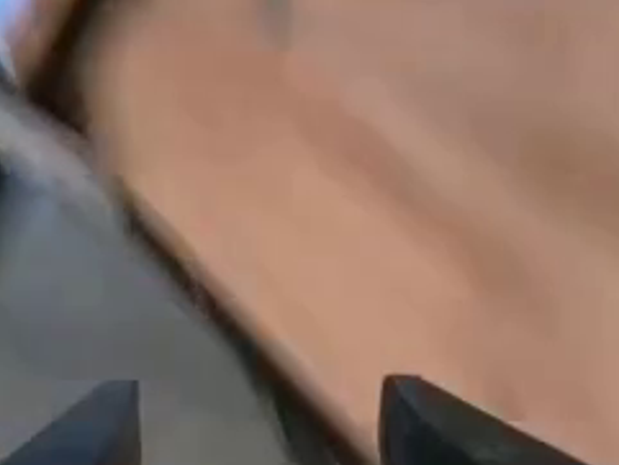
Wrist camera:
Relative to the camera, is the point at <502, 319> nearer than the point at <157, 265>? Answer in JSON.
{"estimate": true}
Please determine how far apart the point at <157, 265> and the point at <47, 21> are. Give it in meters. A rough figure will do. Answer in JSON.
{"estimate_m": 0.25}
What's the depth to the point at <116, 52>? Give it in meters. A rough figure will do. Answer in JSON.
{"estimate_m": 0.62}
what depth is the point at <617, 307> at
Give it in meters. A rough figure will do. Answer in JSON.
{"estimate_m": 0.35}
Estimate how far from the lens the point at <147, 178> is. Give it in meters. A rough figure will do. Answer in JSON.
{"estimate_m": 0.56}
